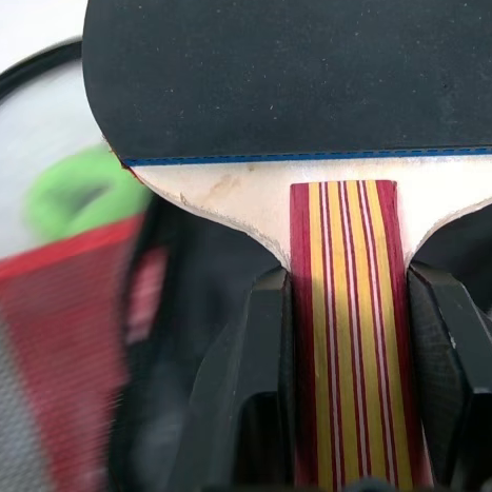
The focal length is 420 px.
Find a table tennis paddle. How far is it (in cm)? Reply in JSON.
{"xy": [337, 72], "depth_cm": 10.5}
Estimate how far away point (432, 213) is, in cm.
9.8
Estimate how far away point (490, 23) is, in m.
0.106
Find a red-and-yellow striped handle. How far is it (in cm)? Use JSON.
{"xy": [348, 335], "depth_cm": 8.0}
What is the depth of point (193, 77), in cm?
10.7
